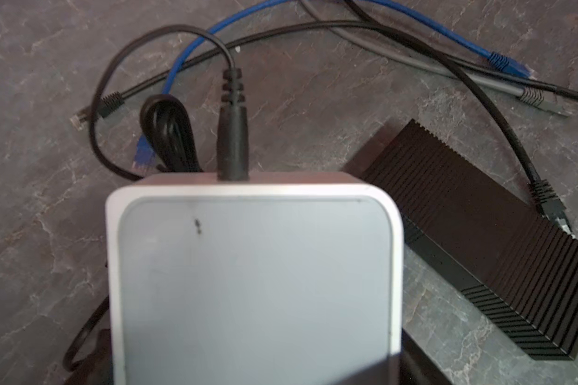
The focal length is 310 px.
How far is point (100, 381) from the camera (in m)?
0.073
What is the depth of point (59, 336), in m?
0.194
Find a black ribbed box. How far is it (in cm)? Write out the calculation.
Location: (525, 271)
Edges: (454, 286), (517, 198)
Size in the image = √((517 - 454)² + (286 - 198)²) = 108 px
Physical size ≈ 6.9 cm
Depth = focal length · physical size / size in the image = 310 · 6.9 / 108 = 19.8 cm
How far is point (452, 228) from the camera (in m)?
0.198
